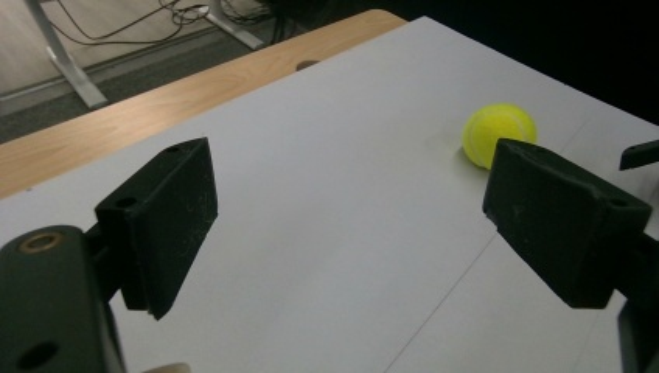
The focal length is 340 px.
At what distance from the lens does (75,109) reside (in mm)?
1367

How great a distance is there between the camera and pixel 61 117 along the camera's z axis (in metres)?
1.33

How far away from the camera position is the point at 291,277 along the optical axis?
0.845 feet

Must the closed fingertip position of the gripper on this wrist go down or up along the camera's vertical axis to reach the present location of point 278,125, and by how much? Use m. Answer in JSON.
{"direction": "up", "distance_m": 0.063}

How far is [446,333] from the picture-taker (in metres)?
0.24

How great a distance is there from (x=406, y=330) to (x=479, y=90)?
35.0 centimetres

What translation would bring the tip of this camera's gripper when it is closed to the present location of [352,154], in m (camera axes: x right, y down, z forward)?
(0.019, -0.029, 0.242)

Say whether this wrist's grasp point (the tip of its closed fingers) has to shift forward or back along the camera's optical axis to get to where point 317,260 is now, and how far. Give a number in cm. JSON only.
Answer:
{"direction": "forward", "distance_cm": 16.1}

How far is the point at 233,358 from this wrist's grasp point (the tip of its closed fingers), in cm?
17.4

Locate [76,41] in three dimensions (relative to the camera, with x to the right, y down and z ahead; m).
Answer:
(-1.286, -0.743, 1.703)

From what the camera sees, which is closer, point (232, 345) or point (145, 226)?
point (145, 226)

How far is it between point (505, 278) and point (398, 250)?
9.0cm

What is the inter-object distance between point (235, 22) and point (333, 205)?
6.760ft

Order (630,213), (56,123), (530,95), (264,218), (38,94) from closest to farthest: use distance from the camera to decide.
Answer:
1. (630,213)
2. (264,218)
3. (530,95)
4. (56,123)
5. (38,94)

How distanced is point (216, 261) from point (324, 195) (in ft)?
0.36

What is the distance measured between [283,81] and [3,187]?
30.1 centimetres

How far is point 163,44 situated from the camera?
177.3 cm

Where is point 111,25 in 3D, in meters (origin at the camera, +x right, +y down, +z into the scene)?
(-1.199, -0.886, 1.837)

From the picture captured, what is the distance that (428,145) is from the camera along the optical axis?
1.219 ft

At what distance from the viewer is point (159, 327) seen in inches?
8.93

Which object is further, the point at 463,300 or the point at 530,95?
the point at 530,95

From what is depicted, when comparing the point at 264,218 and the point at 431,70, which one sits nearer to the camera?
the point at 264,218

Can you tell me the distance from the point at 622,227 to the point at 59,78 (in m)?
1.96

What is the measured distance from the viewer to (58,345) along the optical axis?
4.5 cm

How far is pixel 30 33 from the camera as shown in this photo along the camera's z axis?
1.69 meters

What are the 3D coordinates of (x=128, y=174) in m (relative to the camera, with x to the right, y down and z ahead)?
(-0.184, -0.011, 0.307)

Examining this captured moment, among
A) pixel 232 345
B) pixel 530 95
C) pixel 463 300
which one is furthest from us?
pixel 530 95
